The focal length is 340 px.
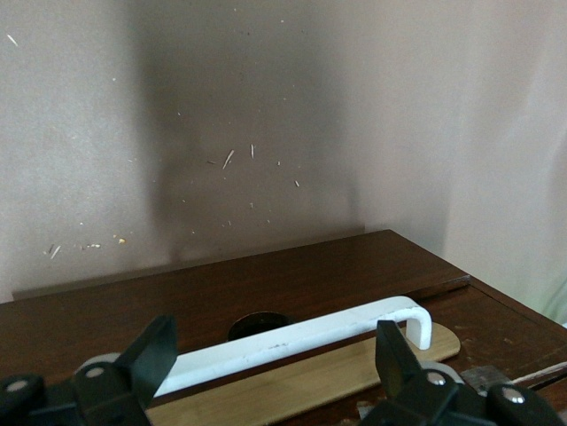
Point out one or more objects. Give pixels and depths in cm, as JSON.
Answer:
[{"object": "white handle", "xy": [292, 333], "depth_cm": 16.2}]

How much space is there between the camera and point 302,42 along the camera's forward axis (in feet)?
0.89

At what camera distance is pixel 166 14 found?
233 mm

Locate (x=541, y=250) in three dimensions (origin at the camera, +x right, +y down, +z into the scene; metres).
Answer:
(0.348, 0.046, 0.463)

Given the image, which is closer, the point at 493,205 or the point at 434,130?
the point at 434,130

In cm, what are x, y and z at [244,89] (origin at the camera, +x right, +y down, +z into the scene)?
(-3.3, -9.9, 26.6)

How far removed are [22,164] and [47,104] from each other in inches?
1.74

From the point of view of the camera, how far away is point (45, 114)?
22.6cm

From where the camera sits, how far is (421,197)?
36.1 centimetres

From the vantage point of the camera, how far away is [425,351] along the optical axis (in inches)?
7.15

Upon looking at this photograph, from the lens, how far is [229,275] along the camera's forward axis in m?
0.28

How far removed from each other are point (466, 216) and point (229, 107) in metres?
0.29

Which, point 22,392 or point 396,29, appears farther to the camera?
point 396,29

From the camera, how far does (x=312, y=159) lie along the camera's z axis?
0.997 ft

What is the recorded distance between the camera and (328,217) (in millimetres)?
327

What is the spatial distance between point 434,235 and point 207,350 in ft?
1.01

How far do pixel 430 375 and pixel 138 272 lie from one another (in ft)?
0.79
